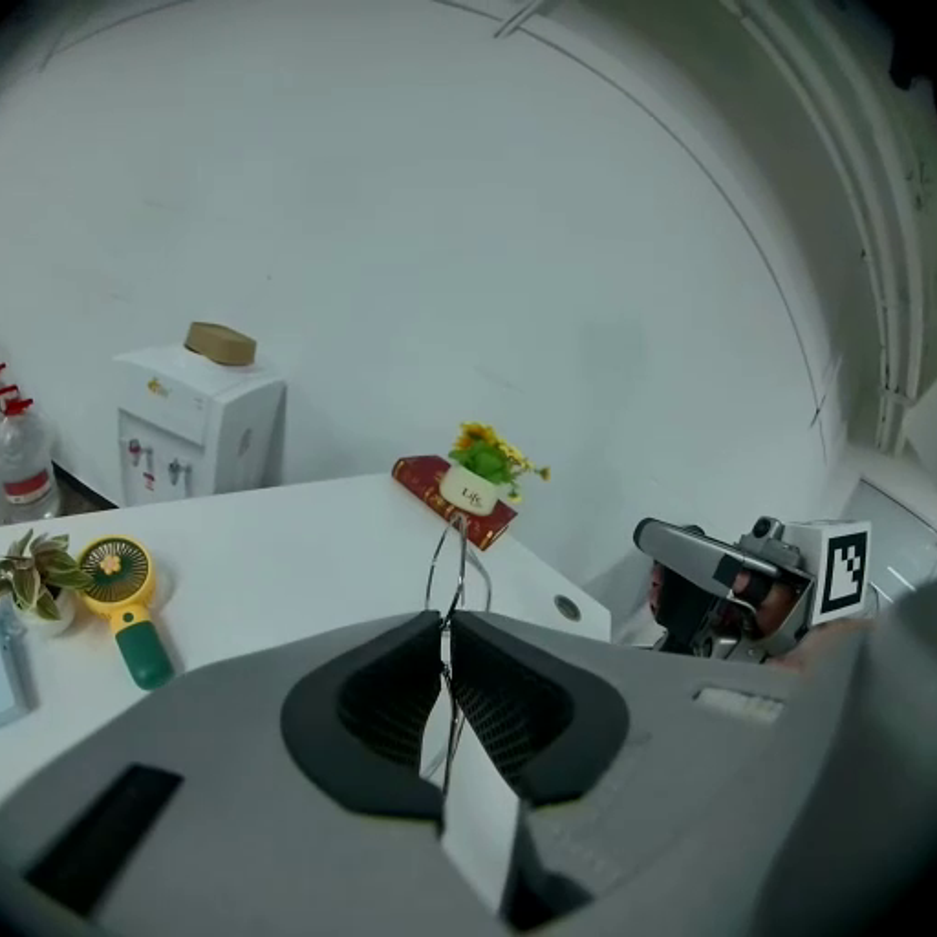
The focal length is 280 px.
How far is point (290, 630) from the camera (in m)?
0.248
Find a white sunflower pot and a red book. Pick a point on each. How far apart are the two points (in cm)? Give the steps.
White sunflower pot: pixel (462, 489), depth ~ 56.4 cm
Red book: pixel (421, 473), depth ~ 63.9 cm
Offset across the image ~ 9.5 cm
Depth offset = 63.9 - 56.4 = 7.5 cm
Straight-line distance = sqrt(offset across the image**2 + depth offset**2) = sqrt(9.5**2 + 7.5**2) = 12.1 cm
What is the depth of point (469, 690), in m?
0.089
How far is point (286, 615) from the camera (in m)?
0.259
